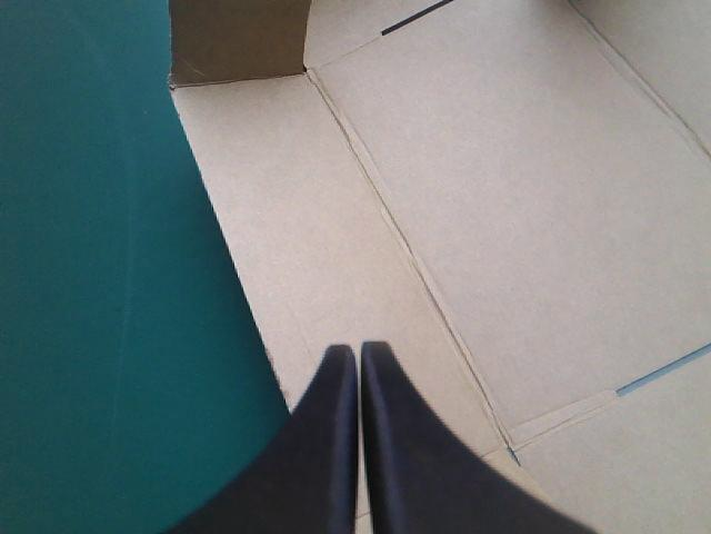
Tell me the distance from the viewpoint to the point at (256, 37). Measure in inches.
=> ~14.1 inches
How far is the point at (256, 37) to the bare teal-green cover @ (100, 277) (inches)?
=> ~7.5 inches
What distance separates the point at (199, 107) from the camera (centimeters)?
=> ~36.9 centimeters
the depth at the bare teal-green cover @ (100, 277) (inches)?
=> ~14.6 inches
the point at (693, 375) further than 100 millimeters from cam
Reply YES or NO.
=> YES
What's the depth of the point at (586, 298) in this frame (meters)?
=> ~0.302 meters
